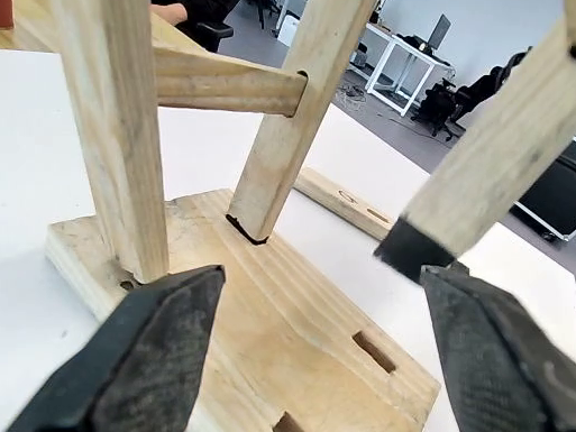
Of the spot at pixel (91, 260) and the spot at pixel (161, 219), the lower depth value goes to the spot at pixel (161, 219).
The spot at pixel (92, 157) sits 15.5 cm from the camera.
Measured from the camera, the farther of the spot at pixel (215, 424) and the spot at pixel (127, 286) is the spot at pixel (127, 286).
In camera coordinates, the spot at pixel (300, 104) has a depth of 22.8 cm.
